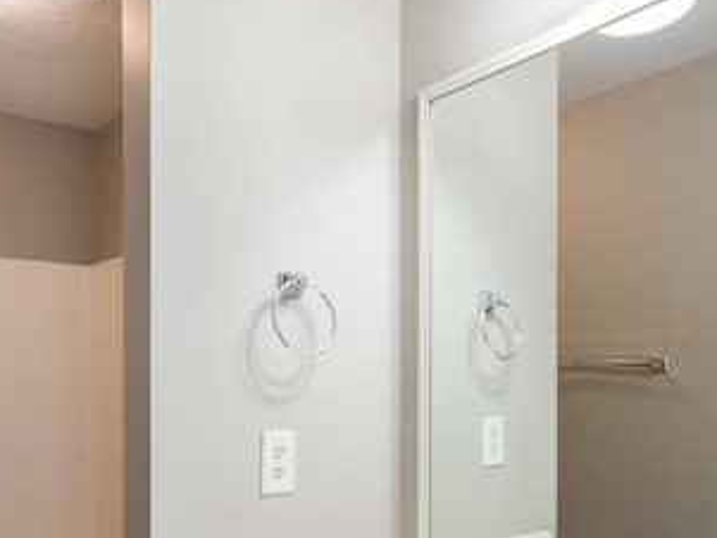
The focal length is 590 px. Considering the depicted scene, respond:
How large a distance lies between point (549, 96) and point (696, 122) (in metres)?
0.26

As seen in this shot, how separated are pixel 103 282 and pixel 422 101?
1.80 metres

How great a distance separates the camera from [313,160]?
1.32m

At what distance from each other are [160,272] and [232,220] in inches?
7.4

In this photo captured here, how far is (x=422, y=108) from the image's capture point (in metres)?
1.46

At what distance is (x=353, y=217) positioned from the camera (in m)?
1.38

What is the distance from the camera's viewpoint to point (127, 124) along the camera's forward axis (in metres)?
1.14

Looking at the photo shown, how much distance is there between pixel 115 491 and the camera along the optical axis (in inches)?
94.4

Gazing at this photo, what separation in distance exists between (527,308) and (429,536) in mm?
553

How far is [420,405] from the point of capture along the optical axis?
1.39 m

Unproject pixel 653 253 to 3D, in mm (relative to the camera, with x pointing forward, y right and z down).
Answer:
(1216, 514, -13)

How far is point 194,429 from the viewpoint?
1.03 metres

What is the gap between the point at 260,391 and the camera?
45.2 inches

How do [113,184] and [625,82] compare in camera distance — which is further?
[113,184]

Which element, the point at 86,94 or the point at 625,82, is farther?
the point at 86,94

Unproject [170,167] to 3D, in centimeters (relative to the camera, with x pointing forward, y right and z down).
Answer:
(108, -35, -18)

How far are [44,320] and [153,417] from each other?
190 cm

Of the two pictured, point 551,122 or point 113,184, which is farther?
point 113,184

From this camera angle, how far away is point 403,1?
156 cm

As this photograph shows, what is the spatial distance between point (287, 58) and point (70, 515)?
2268mm

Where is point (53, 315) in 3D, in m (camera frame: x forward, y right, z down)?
(2.56, -1.43, 0.21)
